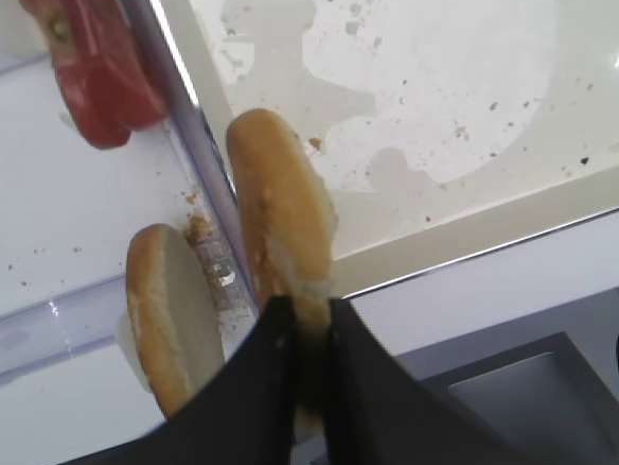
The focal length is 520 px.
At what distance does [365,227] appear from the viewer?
0.860 feet

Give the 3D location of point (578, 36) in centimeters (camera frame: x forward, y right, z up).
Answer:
(23.1, 12.0, 8.7)

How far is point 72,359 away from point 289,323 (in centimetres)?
22.3

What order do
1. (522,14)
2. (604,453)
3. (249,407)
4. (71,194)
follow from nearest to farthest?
(249,407) → (522,14) → (71,194) → (604,453)

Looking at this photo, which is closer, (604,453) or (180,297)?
(180,297)

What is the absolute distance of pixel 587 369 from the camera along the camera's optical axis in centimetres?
45.3

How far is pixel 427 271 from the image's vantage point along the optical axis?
0.809 feet

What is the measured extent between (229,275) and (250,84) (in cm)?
9.7

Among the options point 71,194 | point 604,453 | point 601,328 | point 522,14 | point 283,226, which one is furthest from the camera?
point 601,328

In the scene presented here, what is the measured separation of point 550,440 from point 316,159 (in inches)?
12.84

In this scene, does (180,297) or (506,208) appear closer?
(180,297)

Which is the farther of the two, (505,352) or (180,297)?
(505,352)

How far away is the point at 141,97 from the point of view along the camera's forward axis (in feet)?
0.58

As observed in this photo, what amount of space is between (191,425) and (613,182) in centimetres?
24.8

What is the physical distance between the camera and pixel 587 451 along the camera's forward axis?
0.40 metres

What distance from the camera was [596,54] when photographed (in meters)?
0.23

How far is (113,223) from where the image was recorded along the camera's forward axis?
255 mm

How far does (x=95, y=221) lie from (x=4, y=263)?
0.169 ft

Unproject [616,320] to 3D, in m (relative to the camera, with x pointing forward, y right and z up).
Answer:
(0.515, 0.299, -0.085)

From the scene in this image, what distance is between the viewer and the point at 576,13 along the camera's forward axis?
0.746 feet

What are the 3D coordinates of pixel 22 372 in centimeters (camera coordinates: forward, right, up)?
(28.3, -15.4, -7.5)

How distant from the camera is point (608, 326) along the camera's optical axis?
0.51 m
